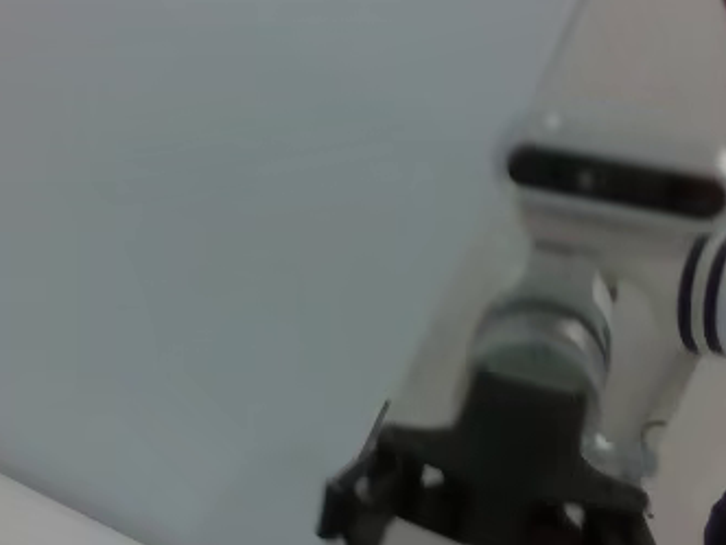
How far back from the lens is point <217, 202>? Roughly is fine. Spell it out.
Eighty-six centimetres
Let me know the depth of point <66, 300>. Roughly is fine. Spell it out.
Eighty-six centimetres
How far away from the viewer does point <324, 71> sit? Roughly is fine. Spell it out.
Eighty-six centimetres
